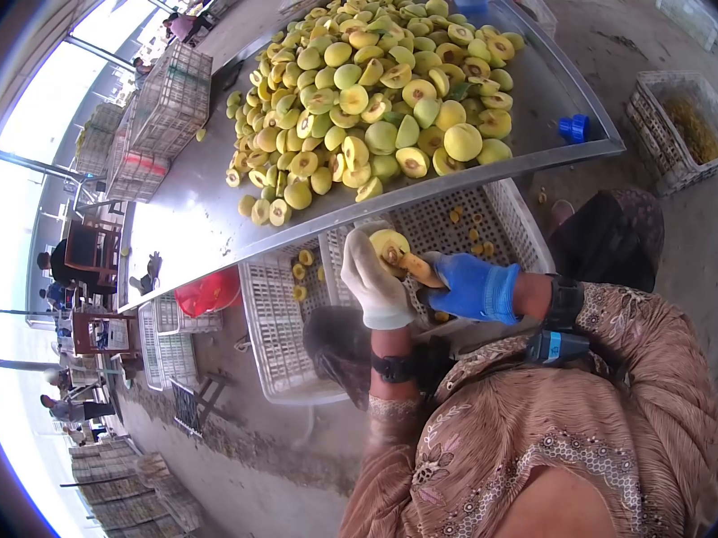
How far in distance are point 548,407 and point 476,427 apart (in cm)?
7.9

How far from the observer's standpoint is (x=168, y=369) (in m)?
1.161

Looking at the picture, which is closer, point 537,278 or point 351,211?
point 537,278

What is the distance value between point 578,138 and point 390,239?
1.233 feet

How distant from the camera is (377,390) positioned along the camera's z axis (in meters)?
0.332

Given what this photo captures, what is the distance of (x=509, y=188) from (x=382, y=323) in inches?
15.85

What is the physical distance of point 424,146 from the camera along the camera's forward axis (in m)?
0.439

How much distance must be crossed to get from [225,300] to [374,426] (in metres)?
0.887

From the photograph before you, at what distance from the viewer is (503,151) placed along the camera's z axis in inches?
14.91

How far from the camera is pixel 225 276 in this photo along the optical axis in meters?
0.984

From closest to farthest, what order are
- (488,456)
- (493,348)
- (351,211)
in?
(488,456) < (493,348) < (351,211)

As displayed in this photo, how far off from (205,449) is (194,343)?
677 millimetres

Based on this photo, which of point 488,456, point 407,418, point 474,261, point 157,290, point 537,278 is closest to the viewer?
point 488,456

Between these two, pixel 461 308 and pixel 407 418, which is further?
pixel 407 418

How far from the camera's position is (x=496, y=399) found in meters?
0.265

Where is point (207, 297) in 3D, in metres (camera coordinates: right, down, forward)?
(-0.574, 0.109, 0.924)

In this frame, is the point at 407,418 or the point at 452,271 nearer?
the point at 452,271

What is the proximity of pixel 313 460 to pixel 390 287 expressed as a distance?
3.371 ft

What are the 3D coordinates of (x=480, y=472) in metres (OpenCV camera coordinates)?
(0.101, 0.180, 0.175)

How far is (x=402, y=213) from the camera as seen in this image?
0.887 meters

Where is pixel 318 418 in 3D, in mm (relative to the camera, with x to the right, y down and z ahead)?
(-170, 591, 975)

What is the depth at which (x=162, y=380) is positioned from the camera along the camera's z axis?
1094 millimetres

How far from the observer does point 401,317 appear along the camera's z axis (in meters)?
0.301
